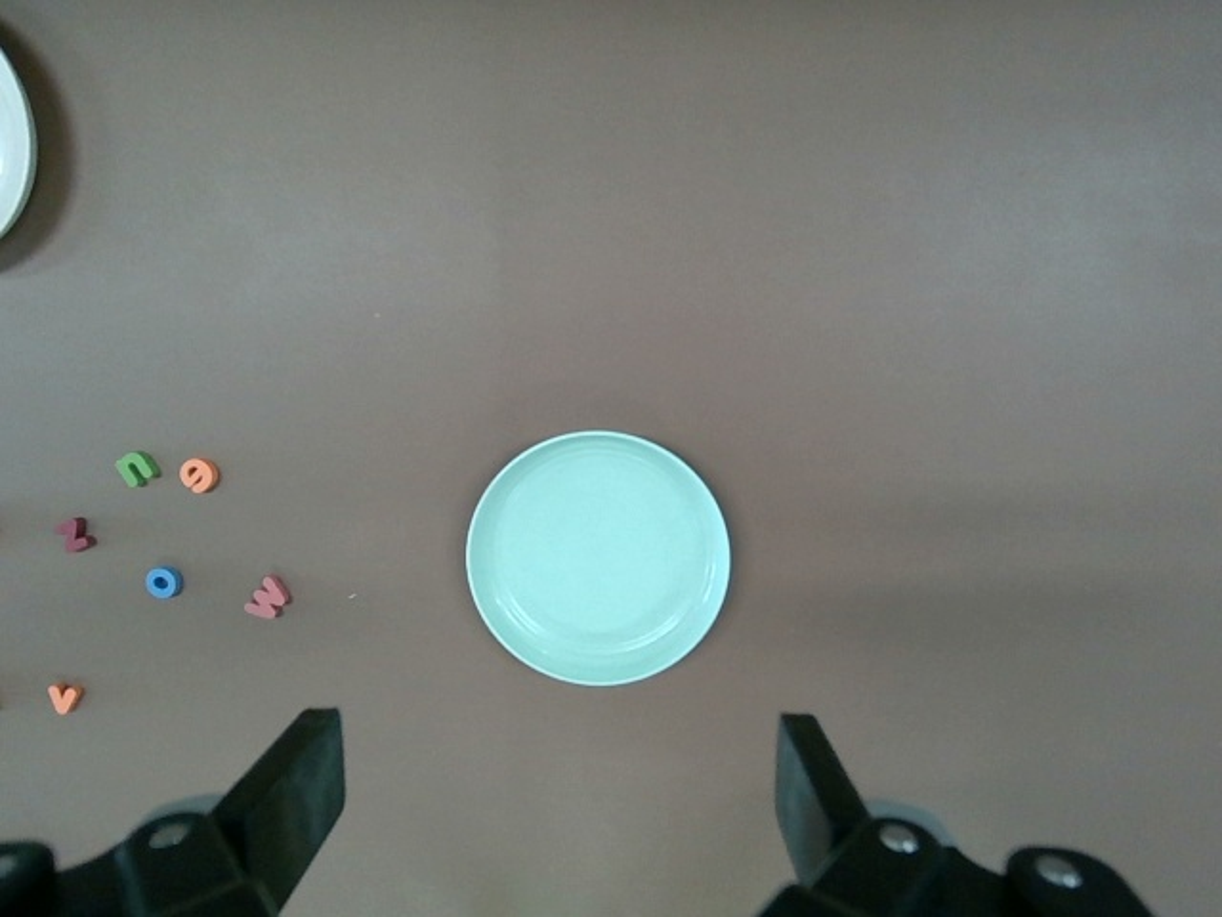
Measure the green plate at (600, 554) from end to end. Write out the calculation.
True size ≈ 20.0 cm
Edges: (466, 543), (730, 573)
Size in pixels = √((730 - 466)² + (573 - 543)²) = 266 px
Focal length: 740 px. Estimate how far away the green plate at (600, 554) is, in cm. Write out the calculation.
Depth = focal length · true size / size in pixels = 740 · 20.0 / 266 = 55.6 cm
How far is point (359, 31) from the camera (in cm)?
52.3
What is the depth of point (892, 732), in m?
0.592
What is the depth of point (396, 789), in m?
0.619
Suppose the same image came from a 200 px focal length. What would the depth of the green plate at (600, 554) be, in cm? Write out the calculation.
Depth = focal length · true size / size in pixels = 200 · 20.0 / 266 = 15.0 cm
